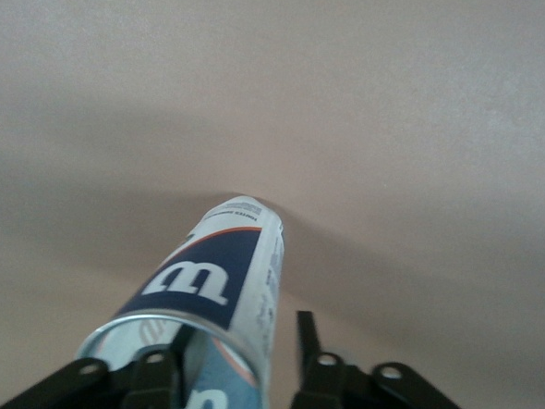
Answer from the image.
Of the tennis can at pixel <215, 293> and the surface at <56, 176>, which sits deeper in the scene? the surface at <56, 176>
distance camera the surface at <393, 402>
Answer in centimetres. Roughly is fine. approx. 10 cm
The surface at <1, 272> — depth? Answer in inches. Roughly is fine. approx. 14 in
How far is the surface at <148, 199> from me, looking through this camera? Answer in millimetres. approx. 326 mm
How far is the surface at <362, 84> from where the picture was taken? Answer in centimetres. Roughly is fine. approx. 29 cm
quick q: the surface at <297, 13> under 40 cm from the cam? yes
